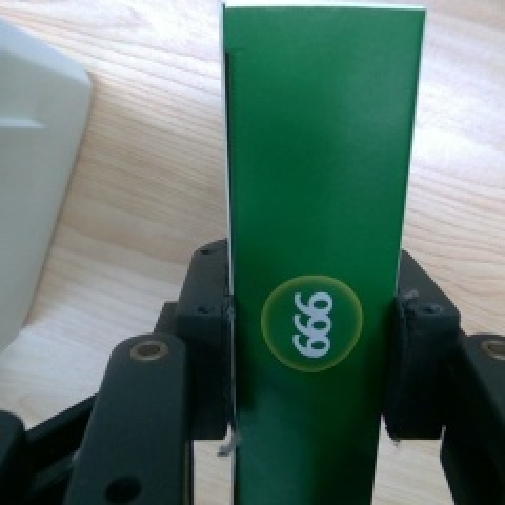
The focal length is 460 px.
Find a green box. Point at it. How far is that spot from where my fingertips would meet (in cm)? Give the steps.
Where the fingertips would meet: at (296, 278), depth ≈ 11.2 cm
Green box: at (320, 59), depth ≈ 7.2 cm
Ahead = object depth - fingertip depth = 7.2 - 11.2 = -4.0 cm
Right of the fingertips ≈ 0.1 cm
Down from the fingertips ≈ -3.7 cm
Distance = √(ahead² + right² + down²) = √((-4.0)² + 0.1² + (-3.7)²) = 5.4 cm
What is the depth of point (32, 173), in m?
0.18
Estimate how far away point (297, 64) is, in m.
0.07
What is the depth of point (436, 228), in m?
0.25
